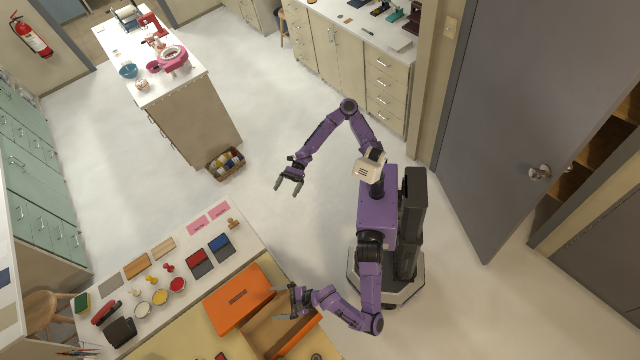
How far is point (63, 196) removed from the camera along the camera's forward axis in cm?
299.7

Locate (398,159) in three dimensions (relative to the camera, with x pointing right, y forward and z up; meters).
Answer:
(0.688, 2.827, 0.180)

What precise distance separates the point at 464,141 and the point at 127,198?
9.654ft

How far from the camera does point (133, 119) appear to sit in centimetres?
368.5

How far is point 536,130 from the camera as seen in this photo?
1.35 metres

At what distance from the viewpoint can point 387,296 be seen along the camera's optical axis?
78.44 inches

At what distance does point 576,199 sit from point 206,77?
101.71 inches

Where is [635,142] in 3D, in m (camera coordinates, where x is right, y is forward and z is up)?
(1.292, 1.320, 0.154)

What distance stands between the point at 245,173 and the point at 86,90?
2.81m

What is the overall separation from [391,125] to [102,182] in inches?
113.16

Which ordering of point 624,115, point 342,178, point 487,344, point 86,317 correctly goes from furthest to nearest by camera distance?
point 342,178
point 487,344
point 86,317
point 624,115

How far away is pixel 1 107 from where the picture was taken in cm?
303.1

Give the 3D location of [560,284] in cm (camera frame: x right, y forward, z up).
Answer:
(156.2, 209.3, -67.8)

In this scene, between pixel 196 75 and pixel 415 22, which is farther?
pixel 196 75

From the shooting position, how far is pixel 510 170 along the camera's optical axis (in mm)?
1605

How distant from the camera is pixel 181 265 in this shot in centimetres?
175.8

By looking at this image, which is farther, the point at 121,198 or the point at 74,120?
the point at 74,120

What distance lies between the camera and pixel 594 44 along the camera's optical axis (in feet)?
3.26

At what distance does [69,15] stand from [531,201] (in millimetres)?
6837

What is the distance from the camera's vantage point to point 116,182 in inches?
125.33

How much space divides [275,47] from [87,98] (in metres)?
2.45

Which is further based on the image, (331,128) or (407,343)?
(407,343)

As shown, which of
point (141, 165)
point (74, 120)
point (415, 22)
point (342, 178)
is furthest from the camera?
point (74, 120)
